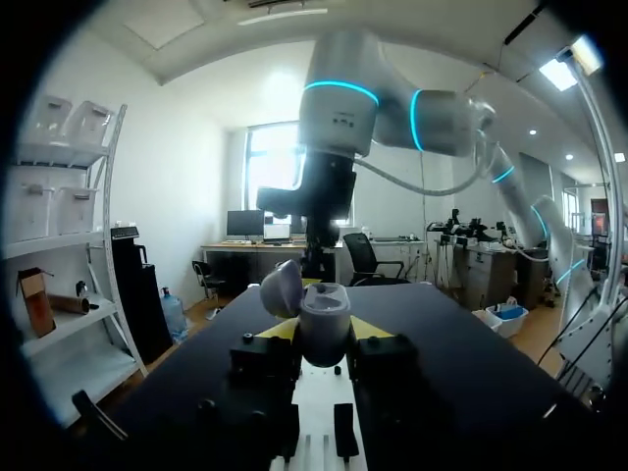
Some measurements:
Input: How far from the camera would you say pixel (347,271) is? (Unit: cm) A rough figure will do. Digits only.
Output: 238
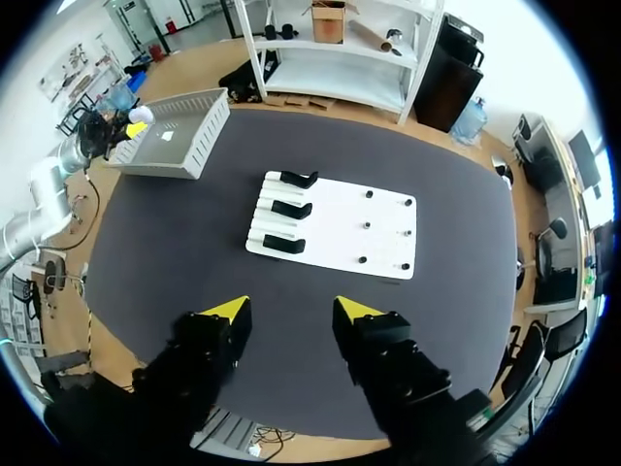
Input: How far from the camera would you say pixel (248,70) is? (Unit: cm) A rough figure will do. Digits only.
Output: 138
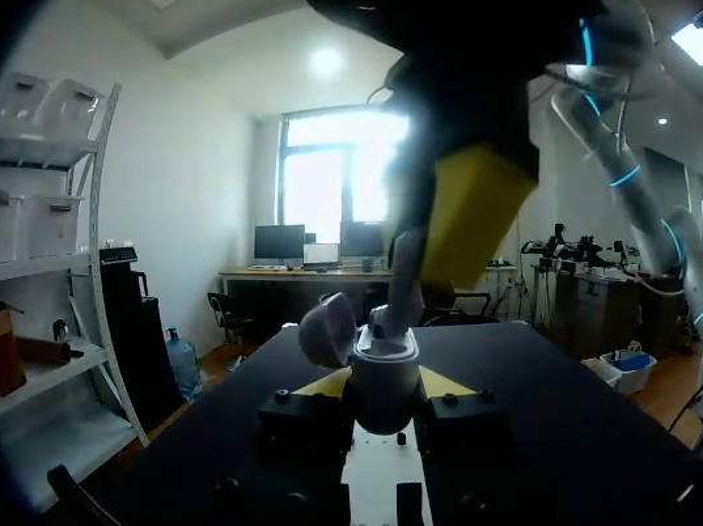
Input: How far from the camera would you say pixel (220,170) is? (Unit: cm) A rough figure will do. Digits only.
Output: 247
